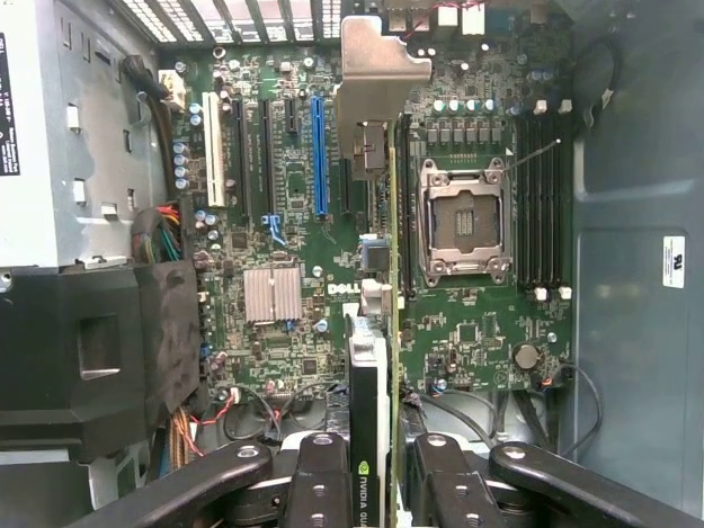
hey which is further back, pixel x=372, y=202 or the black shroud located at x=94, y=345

pixel x=372, y=202

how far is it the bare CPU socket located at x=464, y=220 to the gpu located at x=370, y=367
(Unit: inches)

10.2 in

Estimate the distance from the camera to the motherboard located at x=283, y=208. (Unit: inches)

14.0 in

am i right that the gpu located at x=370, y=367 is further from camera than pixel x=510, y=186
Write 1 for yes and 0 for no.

0

